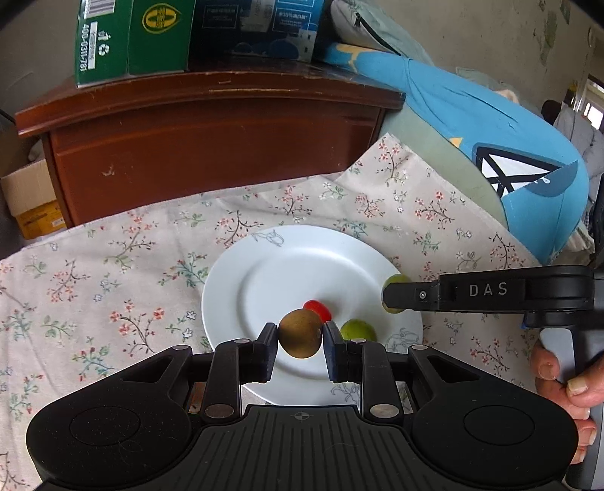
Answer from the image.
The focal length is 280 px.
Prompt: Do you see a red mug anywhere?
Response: No

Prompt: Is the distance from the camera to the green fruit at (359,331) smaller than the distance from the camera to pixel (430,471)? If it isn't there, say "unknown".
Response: No

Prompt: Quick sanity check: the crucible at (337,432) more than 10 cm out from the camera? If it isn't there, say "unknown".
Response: unknown

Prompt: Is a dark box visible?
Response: Yes

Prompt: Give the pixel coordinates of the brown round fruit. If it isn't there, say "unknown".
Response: (299,338)

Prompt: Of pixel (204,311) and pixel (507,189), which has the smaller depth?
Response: Pixel (204,311)

